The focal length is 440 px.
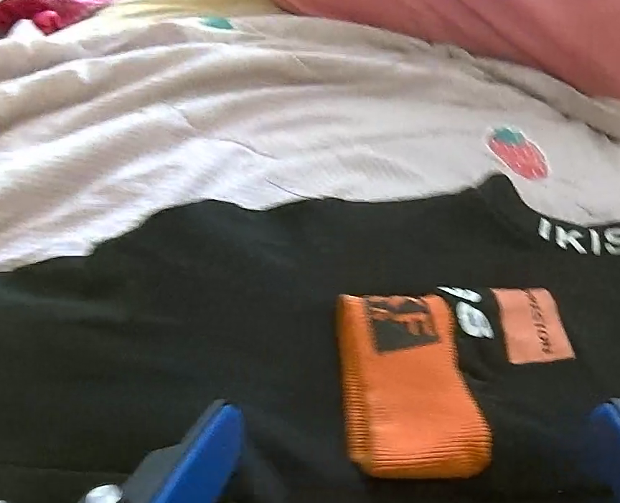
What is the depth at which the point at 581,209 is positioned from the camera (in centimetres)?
30.2

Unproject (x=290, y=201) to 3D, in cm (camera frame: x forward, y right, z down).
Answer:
(25.5, -1.1, -2.9)

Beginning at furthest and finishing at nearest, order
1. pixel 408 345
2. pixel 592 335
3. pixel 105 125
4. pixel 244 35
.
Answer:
pixel 244 35 → pixel 105 125 → pixel 592 335 → pixel 408 345

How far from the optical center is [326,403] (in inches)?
6.67

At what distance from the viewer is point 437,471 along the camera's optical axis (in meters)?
0.146

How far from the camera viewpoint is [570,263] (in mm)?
249

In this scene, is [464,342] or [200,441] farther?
[464,342]

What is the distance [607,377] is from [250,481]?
187mm

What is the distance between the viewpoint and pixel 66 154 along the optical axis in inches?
10.28

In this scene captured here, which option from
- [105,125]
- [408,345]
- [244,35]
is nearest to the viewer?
[408,345]

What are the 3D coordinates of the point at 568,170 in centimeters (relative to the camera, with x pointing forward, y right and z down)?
(33.7, 22.3, -7.6)

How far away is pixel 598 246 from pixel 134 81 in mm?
374

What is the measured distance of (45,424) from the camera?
0.149m

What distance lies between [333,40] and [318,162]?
203 mm

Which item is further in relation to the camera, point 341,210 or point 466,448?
point 341,210

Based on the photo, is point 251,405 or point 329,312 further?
point 329,312

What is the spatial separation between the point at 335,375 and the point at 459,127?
10.42 inches

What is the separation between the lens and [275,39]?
0.407 metres

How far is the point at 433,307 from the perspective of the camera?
200 mm

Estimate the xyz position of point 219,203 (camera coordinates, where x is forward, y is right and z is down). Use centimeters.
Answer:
(23.3, -4.9, -2.6)

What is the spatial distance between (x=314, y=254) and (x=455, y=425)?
0.111m

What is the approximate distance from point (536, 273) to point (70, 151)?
31.1 cm

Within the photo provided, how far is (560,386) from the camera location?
186mm
